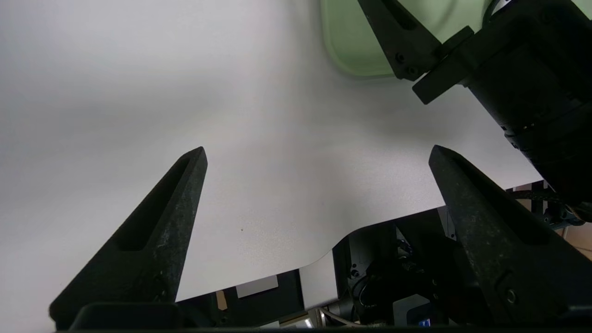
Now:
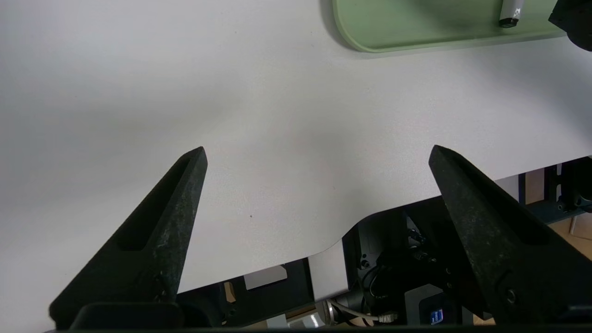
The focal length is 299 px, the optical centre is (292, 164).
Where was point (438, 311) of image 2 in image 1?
[426, 320]
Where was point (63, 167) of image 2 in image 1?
[61, 182]
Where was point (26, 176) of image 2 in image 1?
[25, 190]
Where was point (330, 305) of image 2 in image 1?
[321, 312]
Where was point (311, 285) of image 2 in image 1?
[301, 295]
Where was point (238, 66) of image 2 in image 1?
[232, 87]
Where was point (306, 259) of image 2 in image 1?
[297, 270]
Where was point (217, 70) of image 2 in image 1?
[211, 90]
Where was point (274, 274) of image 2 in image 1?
[265, 284]
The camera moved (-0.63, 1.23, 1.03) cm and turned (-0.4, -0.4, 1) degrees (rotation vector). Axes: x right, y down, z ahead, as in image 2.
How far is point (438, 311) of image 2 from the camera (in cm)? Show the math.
Same point in image 1: (426, 320)
Lens distortion: small
With the camera's turn undone = (426, 320) rotated by (0.4, 0.4, -1) degrees = (431, 315)
Shift in x = 431 - 438 = -7 px, too small to triangulate
Estimated depth: about 42.0 cm
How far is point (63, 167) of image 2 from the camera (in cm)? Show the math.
Same point in image 1: (61, 182)
Lens distortion: small
With the camera's turn undone = (61, 182) rotated by (0.4, 0.4, -1) degrees = (65, 184)
Shift in y = 184 - 167 = 17 px
Pixels from centre = 184 - 164 = 20 px
Depth = (focal length * move down - pixels from centre * move ahead) / shift = (299 * 1.23 - 20 * 1.03) / 17 = (367.77 - 20.6) / 17 = 347.17 / 17 = 20.4 cm
